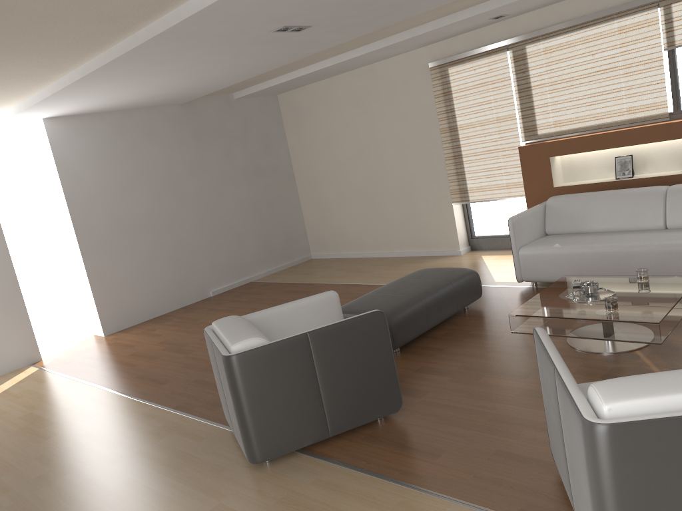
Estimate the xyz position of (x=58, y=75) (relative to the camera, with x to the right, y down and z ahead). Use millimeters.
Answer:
(-2310, -1475, 4836)

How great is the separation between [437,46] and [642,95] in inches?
91.2

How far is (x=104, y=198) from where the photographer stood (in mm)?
6857

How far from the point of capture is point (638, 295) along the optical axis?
3.71 metres

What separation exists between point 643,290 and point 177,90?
193 inches

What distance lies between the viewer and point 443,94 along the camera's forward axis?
683 cm

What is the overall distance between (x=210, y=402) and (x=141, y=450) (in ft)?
2.09

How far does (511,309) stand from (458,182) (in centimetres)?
250

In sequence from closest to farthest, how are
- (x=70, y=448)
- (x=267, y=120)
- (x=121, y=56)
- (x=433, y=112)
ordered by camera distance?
(x=70, y=448)
(x=121, y=56)
(x=433, y=112)
(x=267, y=120)

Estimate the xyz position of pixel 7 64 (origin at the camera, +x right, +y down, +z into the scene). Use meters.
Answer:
(-2.34, -1.34, 4.15)

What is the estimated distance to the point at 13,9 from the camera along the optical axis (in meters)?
3.07

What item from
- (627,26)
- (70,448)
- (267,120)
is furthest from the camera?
(267,120)

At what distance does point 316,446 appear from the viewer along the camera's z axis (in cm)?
325

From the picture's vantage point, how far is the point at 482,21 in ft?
19.5

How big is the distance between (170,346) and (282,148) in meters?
3.94

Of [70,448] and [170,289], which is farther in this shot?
[170,289]

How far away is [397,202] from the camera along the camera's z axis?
25.4 feet

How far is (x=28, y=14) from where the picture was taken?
3.21m

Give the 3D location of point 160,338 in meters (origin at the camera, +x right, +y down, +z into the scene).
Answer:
(-1.91, 0.88, 6.24)

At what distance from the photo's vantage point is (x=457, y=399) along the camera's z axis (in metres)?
3.47

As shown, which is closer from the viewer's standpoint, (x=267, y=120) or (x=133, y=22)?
(x=133, y=22)

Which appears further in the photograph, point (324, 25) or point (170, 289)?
point (170, 289)

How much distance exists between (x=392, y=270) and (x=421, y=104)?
6.67 feet
